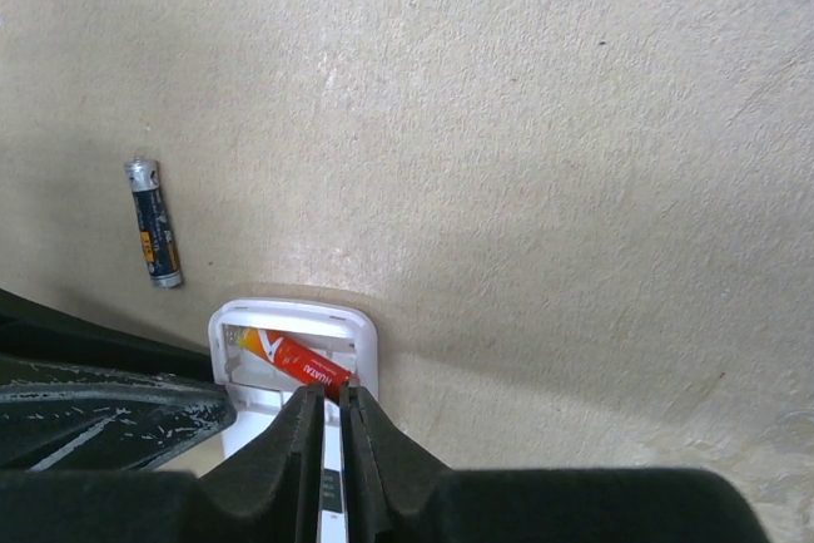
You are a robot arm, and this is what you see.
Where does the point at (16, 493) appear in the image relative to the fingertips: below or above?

In the image, the point at (16, 493) is below the fingertips.

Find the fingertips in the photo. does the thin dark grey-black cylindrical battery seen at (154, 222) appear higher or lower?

The thin dark grey-black cylindrical battery seen at (154, 222) is higher in the photo.

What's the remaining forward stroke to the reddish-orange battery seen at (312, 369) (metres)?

Still 0.014 metres.

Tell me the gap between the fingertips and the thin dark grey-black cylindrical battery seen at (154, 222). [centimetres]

Looks like 8.2 centimetres.

